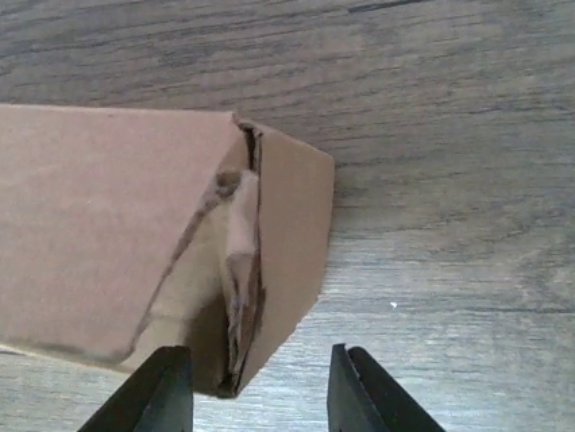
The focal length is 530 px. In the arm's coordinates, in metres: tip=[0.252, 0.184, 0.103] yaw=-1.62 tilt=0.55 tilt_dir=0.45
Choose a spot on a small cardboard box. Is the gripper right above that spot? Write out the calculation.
Small cardboard box: at (18, 196)
Going straight down, the gripper lands at: (333, 298)
Offset right in the picture ≈ -0.064 m
Offset up in the picture ≈ 0.034 m
Picture right, in the arm's axes = (cos(yaw), sin(yaw)) = (cos(-1.62), sin(-1.62)) = (-0.049, -0.999)
Picture up, in the arm's axes = (-sin(yaw), cos(yaw)) = (0.999, -0.049)
Move = offset right × picture right + offset up × picture up = -0.064 × (-0.049, -0.999) + 0.034 × (0.999, -0.049) = (0.037, 0.062) m
New position = tip + move = (0.252, 0.184) + (0.037, 0.062) = (0.289, 0.246) m
Distance to move = √(0.037² + 0.062²) = 0.072 m
Lined up (within 0.02 m)? 0.072 ≥ 0.02, so no
